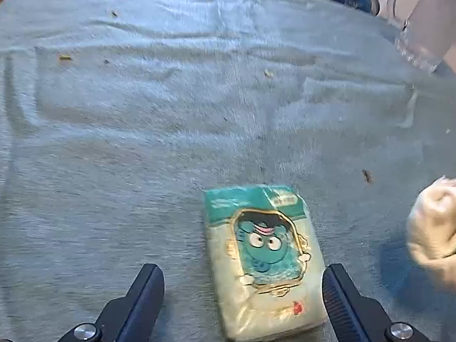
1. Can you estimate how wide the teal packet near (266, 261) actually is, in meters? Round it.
approximately 0.05 meters
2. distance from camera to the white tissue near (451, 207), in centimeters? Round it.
approximately 13 centimeters
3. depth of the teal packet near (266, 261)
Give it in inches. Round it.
approximately 5 inches
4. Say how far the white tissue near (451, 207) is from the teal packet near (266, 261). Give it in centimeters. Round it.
approximately 10 centimeters
